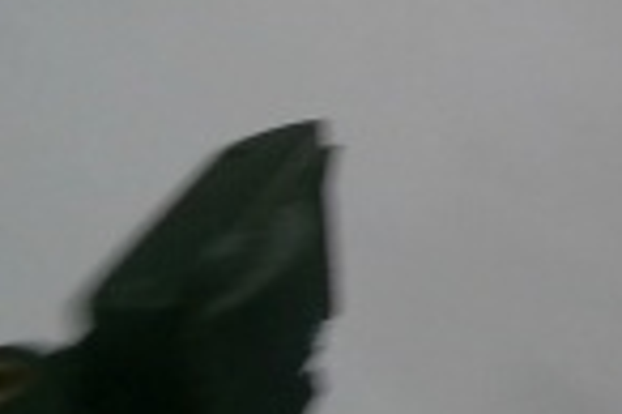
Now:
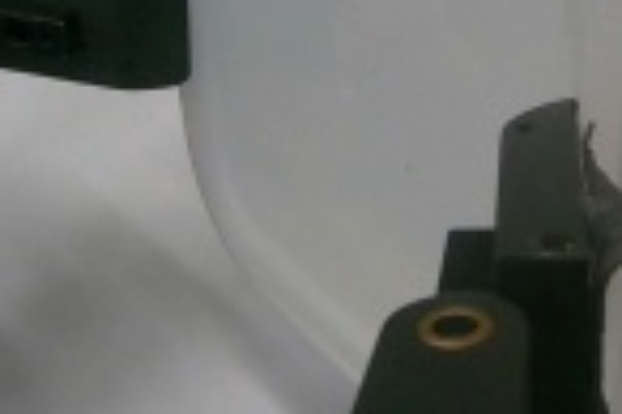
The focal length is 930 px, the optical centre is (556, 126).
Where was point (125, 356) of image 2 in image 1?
out of view
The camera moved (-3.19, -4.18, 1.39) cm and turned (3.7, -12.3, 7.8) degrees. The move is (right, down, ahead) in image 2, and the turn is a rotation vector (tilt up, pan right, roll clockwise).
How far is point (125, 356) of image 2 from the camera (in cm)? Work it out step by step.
Match in image 1: out of view, so can't triangulate
Depth by eye ~ 27.3 cm
